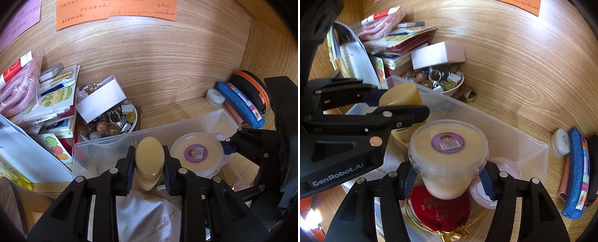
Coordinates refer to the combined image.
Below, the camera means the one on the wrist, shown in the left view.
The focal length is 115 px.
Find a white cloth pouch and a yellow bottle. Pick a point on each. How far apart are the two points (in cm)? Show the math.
White cloth pouch: at (149, 214), depth ≈ 8.3 cm
Yellow bottle: at (150, 161), depth ≈ 8.7 cm
Difference across the image ≈ 5.8 cm
Depth difference = 8.7 − 8.3 = 0.4 cm
Total distance = √(difference across the image² + depth difference²) = √(5.8² + 0.4²) = 5.8 cm
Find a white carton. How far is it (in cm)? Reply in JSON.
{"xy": [100, 100], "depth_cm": 14.5}
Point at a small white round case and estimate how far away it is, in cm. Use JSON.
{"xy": [215, 95], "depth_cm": 30.7}
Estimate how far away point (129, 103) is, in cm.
20.9
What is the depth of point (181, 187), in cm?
6.6
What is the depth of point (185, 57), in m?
0.221
